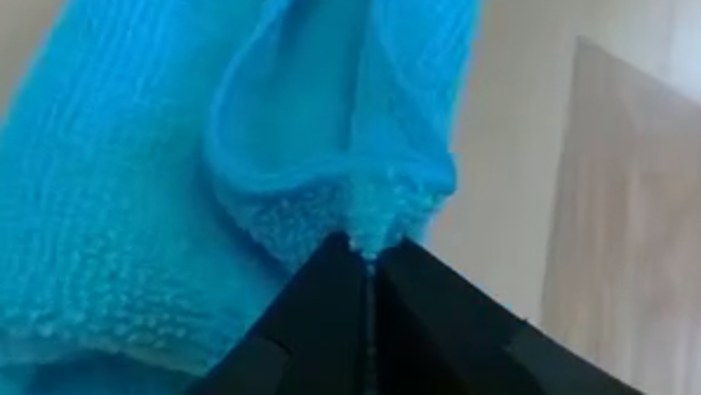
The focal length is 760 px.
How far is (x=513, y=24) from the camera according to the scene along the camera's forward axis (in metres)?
0.202

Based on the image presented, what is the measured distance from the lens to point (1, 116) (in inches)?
5.24

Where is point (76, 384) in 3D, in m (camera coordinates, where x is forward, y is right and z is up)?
(0.117, -0.042, -0.029)

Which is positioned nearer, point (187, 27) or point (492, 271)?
point (187, 27)

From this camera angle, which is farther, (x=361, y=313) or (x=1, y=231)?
(x=1, y=231)

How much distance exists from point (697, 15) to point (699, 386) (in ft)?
0.392

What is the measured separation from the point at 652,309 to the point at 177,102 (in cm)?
12.1

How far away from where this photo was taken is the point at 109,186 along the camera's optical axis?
0.384ft

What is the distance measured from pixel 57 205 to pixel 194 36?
0.042 meters

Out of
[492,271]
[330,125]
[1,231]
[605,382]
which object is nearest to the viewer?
[605,382]

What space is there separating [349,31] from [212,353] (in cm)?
6.5

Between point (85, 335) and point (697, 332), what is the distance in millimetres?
144

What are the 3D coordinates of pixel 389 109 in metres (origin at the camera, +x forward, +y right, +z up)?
(0.129, 0.006, 0.015)

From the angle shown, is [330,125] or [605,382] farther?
[330,125]

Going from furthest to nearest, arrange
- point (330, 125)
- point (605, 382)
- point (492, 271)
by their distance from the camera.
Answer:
point (492, 271) > point (330, 125) > point (605, 382)

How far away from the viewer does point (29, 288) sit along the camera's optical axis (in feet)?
0.348

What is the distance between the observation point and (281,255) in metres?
0.118

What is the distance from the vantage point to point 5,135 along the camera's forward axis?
0.390 ft

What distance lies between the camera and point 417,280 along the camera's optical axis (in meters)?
0.088

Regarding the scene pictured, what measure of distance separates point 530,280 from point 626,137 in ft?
0.187

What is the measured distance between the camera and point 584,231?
185mm

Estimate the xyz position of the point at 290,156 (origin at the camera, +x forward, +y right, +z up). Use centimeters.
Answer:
(12.7, -1.0, 0.7)

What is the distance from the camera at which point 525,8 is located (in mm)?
207
